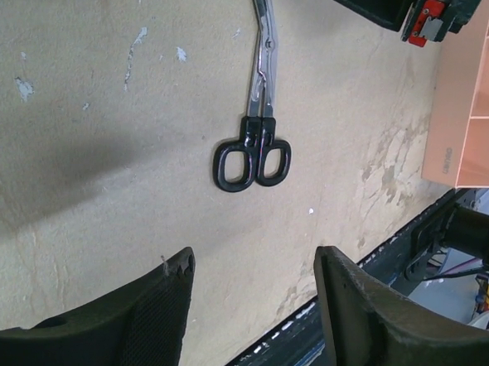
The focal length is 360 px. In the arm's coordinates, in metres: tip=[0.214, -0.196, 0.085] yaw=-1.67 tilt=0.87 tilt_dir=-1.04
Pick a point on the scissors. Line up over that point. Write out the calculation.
Scissors: pixel (256, 142)
Spot straight below the gripper: (169, 201)
Error right in the picture ~ 0.060 m
Error up in the picture ~ 0.025 m
Picture right, in the arm's axes = (cos(yaw), sin(yaw)) = (cos(-1.67), sin(-1.67)) = (-0.099, -0.995)
Picture up, in the arm's axes = (-sin(yaw), cos(yaw)) = (0.995, -0.099)
Move = error right * picture right + error up * picture up = 0.060 * (-0.099, -0.995) + 0.025 * (0.995, -0.099) = (0.019, -0.062) m
Target = tip + move = (0.214, -0.196) + (0.019, -0.062) = (0.233, -0.258) m
Length of the move = sqrt(0.019**2 + (-0.062)**2) = 0.065 m
Already lined up (within 0.02 m)? 0.065 >= 0.02, so no
